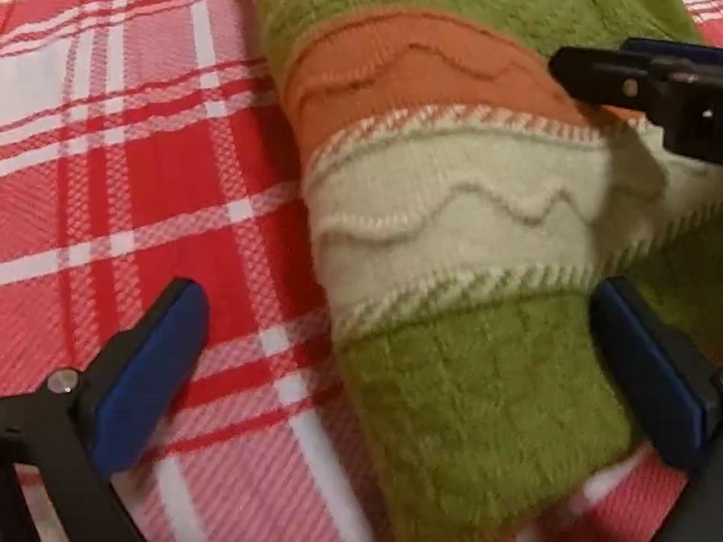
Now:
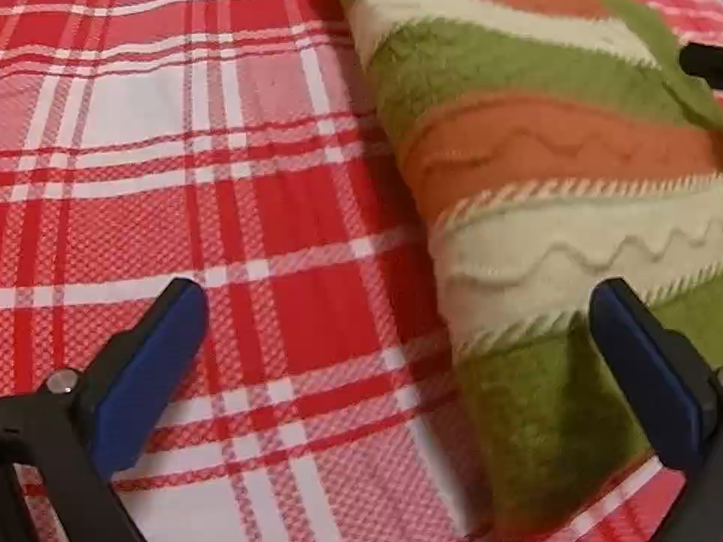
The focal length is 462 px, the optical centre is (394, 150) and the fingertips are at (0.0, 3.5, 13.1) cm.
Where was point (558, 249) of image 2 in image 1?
[467, 192]
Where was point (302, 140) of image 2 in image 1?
[182, 97]
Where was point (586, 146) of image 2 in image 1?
[508, 73]
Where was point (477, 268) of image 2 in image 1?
[355, 218]
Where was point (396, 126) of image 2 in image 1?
[276, 59]
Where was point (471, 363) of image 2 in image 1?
[350, 348]
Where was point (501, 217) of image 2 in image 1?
[386, 150]
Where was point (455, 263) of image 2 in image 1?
[329, 214]
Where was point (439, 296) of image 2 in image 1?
[314, 259]
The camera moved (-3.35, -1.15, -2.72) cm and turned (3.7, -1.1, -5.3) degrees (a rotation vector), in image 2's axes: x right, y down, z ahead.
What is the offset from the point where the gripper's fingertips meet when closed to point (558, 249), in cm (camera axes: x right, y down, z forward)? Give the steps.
Match in image 1: (467, 192)
Lens distortion: too large to triangulate
Estimated depth ~ 12.5 cm
Right of the camera ~ 4.8 cm
Down from the camera ~ 2.9 cm
Offset = (right, down, depth) - fingertips = (4.8, 2.9, 12.5) - (0.0, 3.5, 13.1) = (4.8, -0.6, -0.6) cm
Between the fingers? maybe
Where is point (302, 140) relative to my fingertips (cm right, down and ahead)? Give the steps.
Match in image 1: (182, 97)
Lens distortion: too large to triangulate
Estimated depth ~ 17.9 cm
Right of the camera = (x - centre x) * depth / focal length = (302 - 394) * 17.9 / 462 = -3.6 cm
Down from the camera = (y - centre y) * depth / focal length = (140 - 150) * 17.9 / 462 = -0.4 cm
Offset = (right, down, depth) - fingertips = (-3.6, -0.4, 17.9) - (0.0, 3.5, 13.1) = (-3.6, -3.9, 4.8) cm
Between the fingers? no
